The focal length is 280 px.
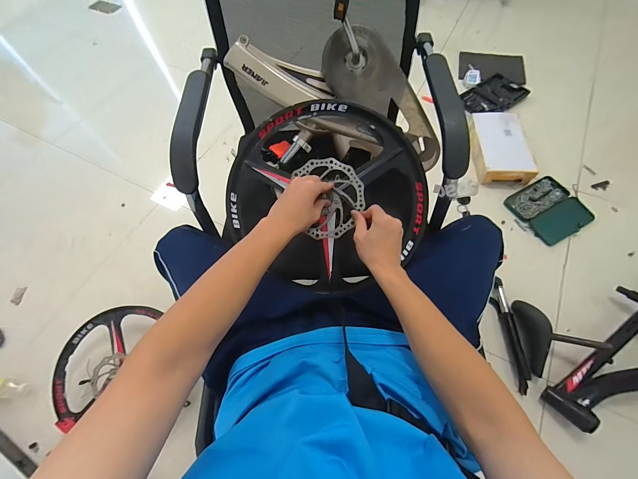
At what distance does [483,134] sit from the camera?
4.122 ft

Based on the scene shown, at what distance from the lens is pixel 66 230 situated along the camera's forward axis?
1232mm

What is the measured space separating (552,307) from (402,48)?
960 mm

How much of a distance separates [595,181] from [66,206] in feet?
7.518

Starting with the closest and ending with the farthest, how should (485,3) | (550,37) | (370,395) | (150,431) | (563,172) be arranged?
1. (150,431)
2. (370,395)
3. (563,172)
4. (550,37)
5. (485,3)

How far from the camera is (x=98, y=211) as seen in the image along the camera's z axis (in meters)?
1.253

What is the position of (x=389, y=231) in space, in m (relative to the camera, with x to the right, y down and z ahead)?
(0.110, -0.013, 0.440)

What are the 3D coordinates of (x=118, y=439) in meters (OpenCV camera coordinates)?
(-0.147, 0.147, 0.207)

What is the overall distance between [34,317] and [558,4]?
3010mm

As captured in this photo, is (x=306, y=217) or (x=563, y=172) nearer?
(x=306, y=217)

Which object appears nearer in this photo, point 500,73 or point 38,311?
point 38,311

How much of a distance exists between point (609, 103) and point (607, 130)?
0.190 meters

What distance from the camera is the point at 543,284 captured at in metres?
1.023

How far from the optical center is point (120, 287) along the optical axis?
117.5 cm

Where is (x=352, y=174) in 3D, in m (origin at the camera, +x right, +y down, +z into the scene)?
(0.064, -0.123, 0.535)

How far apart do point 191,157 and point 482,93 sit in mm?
1505

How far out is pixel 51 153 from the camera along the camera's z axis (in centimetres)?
139.5

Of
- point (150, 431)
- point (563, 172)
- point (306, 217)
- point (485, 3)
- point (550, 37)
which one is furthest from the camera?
point (485, 3)

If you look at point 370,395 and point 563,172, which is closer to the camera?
point 370,395

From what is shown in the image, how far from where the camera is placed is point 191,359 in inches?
11.13

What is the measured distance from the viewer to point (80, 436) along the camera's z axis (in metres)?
0.202

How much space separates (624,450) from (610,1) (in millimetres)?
2251

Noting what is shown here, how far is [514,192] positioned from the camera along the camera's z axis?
114.7 cm
